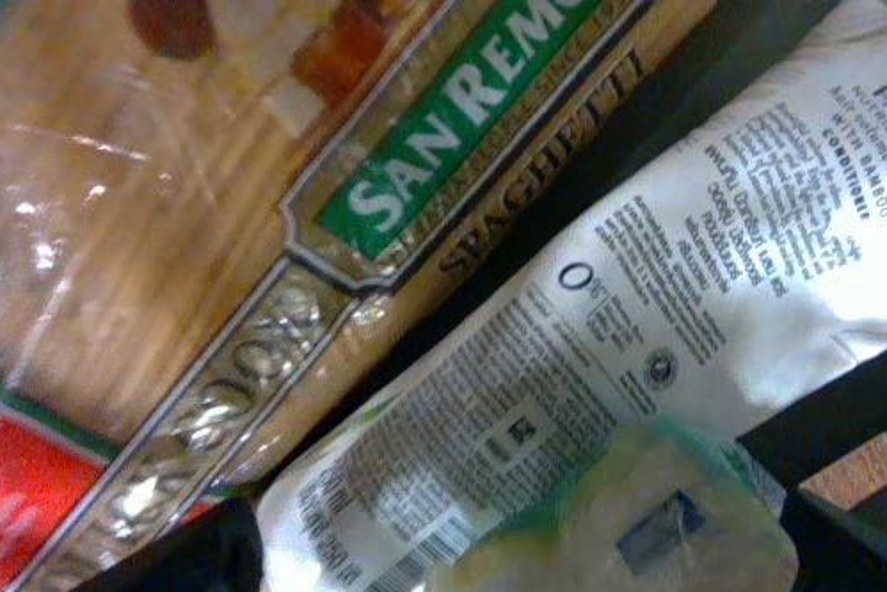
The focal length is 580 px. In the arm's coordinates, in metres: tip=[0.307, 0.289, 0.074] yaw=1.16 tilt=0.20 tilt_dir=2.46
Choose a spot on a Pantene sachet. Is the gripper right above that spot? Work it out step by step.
Pantene sachet: at (752, 249)
Where the gripper would land: (515, 501)
Gap right in the picture ≈ 0.042 m
Gap up in the picture ≈ 0.043 m
Picture right, in the arm's axes = (cos(yaw), sin(yaw)) = (cos(1.16), sin(1.16)) = (0.399, 0.917)
Picture up, in the arm's axes = (-sin(yaw), cos(yaw)) = (-0.917, 0.399)
Move = gap right · picture right + gap up · picture up = 0.042 · (0.399, 0.917) + 0.043 · (-0.917, 0.399) = (-0.023, 0.056) m
New position = tip + move = (0.307, 0.289) + (-0.023, 0.056) = (0.284, 0.345) m
Distance to move = √((-0.023)² + 0.056²) = 0.061 m
Lined up (within 0.02 m)? 0.061 ≥ 0.02, so no
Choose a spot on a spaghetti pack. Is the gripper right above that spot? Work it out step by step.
Spaghetti pack: at (308, 232)
Where the gripper would land: (515, 501)
Gap right in the picture ≈ -0.034 m
Gap up in the picture ≈ 0.046 m
Picture right, in the arm's axes = (cos(yaw), sin(yaw)) = (cos(1.16), sin(1.16)) = (0.399, 0.917)
Picture up, in the arm's axes = (-sin(yaw), cos(yaw)) = (-0.917, 0.399)
Move = gap right · picture right + gap up · picture up = -0.034 · (0.399, 0.917) + 0.046 · (-0.917, 0.399) = (-0.056, -0.013) m
New position = tip + move = (0.307, 0.289) + (-0.056, -0.013) = (0.251, 0.276) m
Distance to move = √((-0.056)² + (-0.013)²) = 0.057 m
Lined up (within 0.02 m)? 0.057 ≥ 0.02, so no
